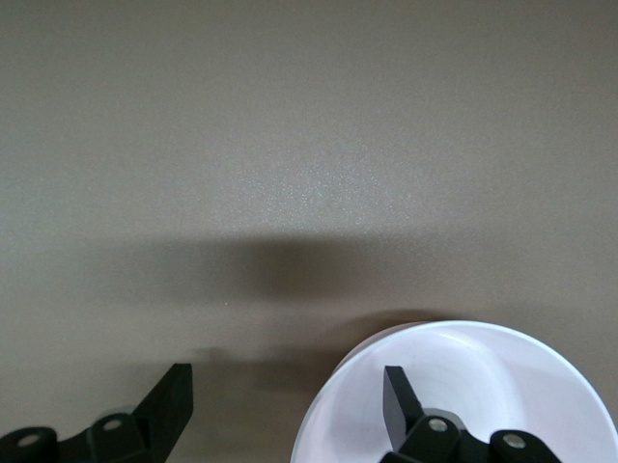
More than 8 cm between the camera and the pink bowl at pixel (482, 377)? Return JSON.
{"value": true}
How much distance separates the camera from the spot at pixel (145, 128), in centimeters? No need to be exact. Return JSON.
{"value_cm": 17}
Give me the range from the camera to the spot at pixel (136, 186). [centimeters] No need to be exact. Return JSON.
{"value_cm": 18}
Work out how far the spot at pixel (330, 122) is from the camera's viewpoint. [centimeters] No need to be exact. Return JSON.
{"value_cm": 17}
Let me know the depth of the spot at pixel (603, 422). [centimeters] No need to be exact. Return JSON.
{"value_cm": 14}
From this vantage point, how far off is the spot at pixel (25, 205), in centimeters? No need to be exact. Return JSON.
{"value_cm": 17}
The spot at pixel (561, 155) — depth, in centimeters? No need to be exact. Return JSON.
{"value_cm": 18}
